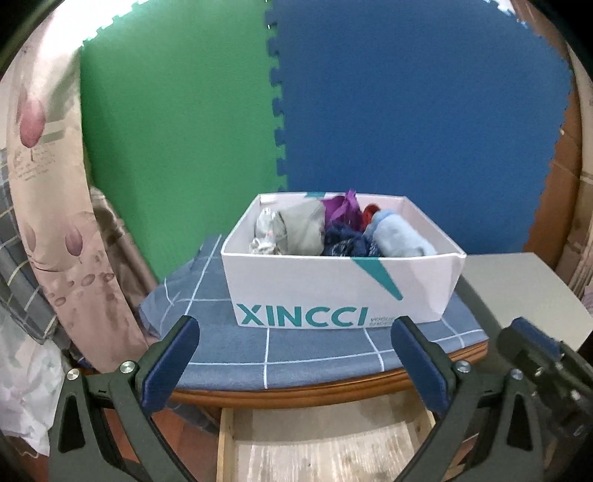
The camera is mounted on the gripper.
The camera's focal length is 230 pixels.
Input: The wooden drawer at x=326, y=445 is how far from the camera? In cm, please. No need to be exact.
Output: 30 cm.
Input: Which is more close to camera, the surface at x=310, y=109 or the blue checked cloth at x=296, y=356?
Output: The blue checked cloth at x=296, y=356.
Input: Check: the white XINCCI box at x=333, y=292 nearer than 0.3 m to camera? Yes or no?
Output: Yes.
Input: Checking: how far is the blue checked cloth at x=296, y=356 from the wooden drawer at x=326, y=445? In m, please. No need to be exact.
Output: 0.25 m.
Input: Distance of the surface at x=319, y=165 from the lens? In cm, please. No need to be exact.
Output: 51 cm.
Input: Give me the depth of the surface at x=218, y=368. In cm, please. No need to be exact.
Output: 22 cm.
